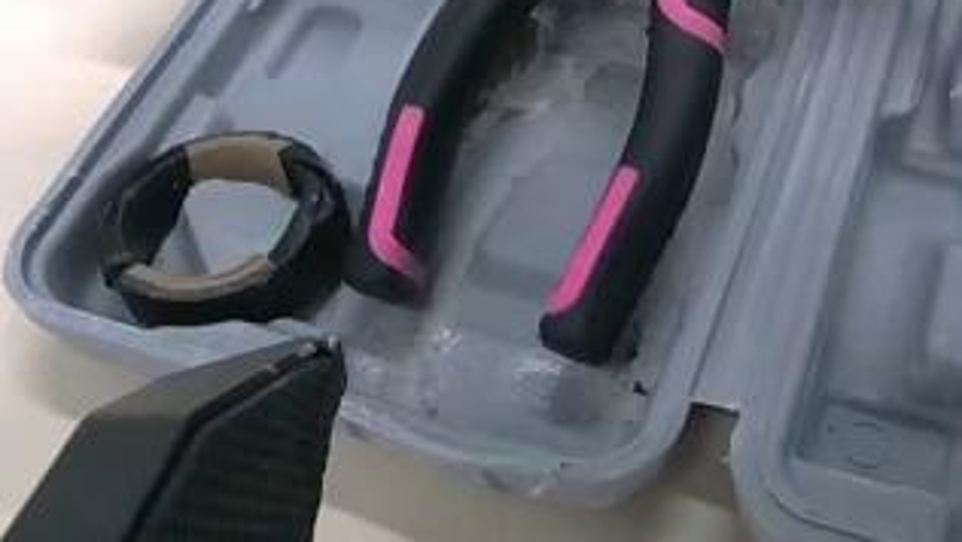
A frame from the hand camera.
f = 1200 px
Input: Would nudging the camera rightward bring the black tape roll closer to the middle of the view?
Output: No
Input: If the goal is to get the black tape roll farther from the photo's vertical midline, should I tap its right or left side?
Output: Right
